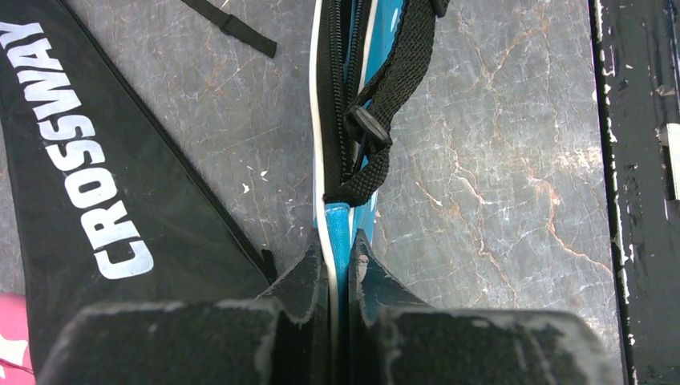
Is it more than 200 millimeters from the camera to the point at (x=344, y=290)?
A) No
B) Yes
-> A
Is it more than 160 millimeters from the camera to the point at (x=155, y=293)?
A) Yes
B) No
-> A
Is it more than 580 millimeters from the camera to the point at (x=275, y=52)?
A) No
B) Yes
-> A
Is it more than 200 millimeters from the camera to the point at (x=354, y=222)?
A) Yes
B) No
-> B
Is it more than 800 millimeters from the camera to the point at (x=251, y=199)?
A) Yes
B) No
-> B
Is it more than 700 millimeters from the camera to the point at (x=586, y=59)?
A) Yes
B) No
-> B
